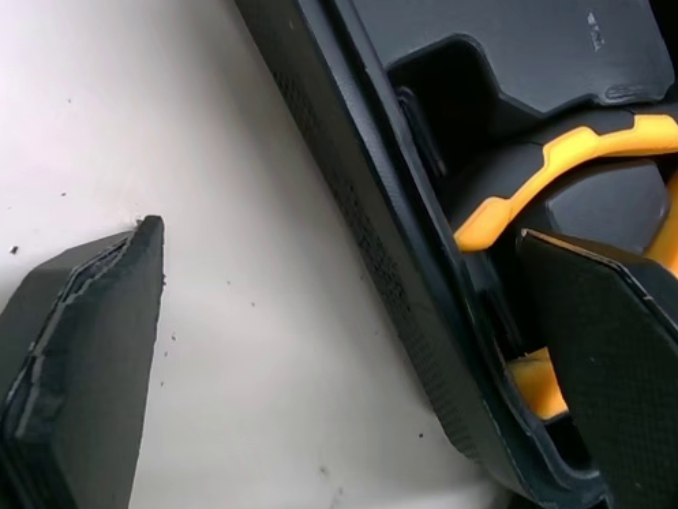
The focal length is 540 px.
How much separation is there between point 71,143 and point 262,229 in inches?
1.51

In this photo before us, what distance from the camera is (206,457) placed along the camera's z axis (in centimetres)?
10.3

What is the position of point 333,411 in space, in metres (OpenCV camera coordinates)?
(-0.001, 0.033, 0.114)

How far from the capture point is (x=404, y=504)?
0.122 metres

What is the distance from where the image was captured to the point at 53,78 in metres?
0.091

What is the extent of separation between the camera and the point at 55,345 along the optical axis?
59 millimetres

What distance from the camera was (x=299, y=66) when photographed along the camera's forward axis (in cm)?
9.0

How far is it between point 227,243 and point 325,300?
2.4 centimetres

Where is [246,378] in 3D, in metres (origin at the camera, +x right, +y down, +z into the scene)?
(-0.018, 0.024, 0.106)

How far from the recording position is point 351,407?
0.116 meters

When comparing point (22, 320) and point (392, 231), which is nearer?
point (22, 320)

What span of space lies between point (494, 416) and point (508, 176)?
0.043m

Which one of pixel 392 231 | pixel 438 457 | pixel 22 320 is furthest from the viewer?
pixel 438 457

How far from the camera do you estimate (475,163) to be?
10.3 cm

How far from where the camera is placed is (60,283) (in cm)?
6.8

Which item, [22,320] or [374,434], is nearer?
[22,320]

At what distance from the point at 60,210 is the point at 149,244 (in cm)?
1.7

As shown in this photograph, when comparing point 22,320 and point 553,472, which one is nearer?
point 22,320

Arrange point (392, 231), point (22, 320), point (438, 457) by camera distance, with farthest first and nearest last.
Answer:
point (438, 457) → point (392, 231) → point (22, 320)

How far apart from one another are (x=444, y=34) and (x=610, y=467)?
73mm

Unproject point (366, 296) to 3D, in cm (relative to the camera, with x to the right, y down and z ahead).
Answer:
(0.6, 0.9, 11.5)

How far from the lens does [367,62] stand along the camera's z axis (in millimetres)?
82

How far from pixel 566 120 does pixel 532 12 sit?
22 mm
